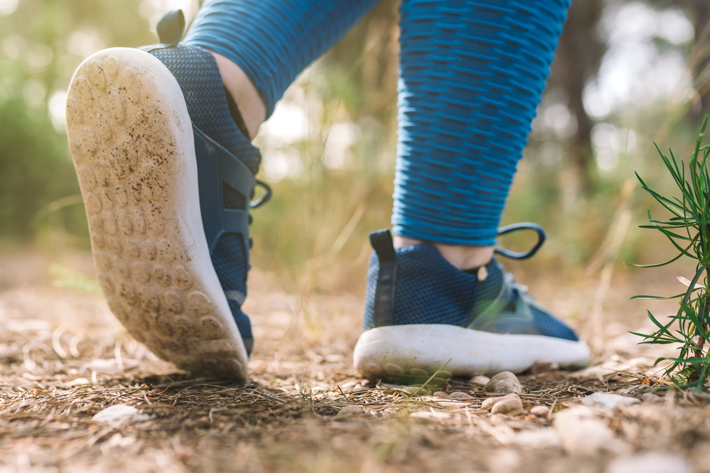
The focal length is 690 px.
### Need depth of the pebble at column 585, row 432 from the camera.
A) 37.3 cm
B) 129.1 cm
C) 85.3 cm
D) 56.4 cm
A)

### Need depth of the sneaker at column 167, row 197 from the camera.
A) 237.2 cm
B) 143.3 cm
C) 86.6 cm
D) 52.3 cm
D)

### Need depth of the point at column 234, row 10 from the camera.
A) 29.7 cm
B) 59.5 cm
B)

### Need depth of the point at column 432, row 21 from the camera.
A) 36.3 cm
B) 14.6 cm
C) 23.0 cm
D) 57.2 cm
D)

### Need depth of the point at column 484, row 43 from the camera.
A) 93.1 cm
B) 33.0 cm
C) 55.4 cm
C)

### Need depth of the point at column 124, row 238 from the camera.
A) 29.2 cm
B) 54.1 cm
B)

